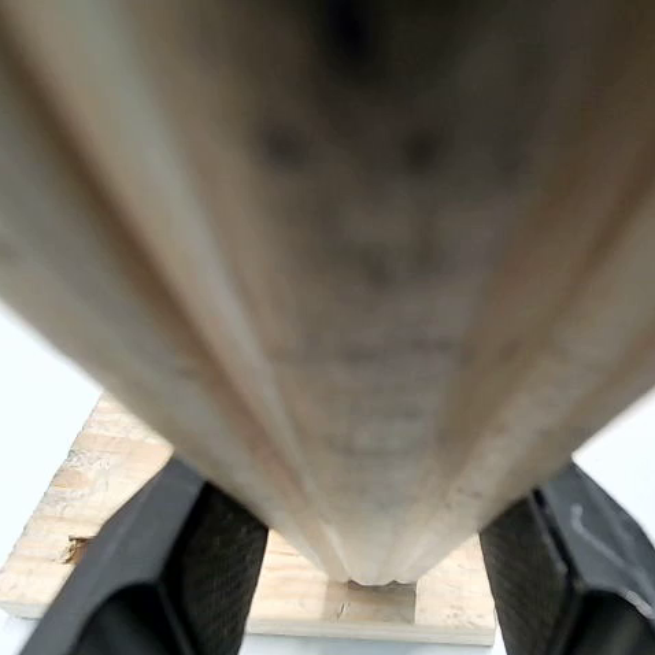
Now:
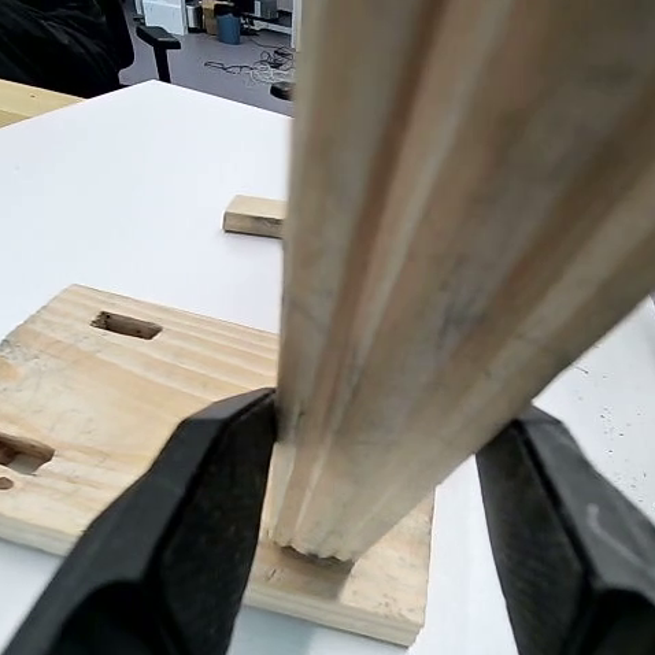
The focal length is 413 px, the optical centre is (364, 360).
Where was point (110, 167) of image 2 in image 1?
hidden
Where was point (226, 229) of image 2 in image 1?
hidden
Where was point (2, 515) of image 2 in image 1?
hidden
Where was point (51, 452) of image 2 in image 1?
hidden
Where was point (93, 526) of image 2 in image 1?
on the gripper
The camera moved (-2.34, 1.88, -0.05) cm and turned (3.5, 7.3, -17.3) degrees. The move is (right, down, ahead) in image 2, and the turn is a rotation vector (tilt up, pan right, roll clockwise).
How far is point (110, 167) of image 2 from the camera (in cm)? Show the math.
Match in image 1: hidden, so can't triangulate
Depth ≈ 41.4 cm
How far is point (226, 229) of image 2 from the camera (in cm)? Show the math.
Match in image 1: hidden, so can't triangulate
Depth ≈ 36.5 cm
